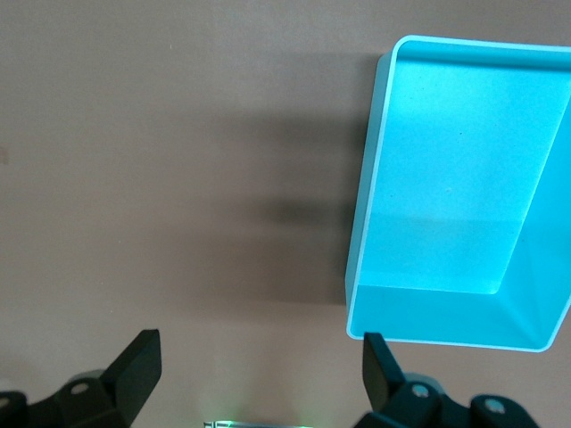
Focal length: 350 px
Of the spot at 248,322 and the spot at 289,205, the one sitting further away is the spot at 248,322.
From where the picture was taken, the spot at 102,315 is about 21 inches away.
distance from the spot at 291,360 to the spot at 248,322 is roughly 4 inches
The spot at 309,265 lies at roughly 19 inches from the camera.
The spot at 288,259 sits 19 inches from the camera.
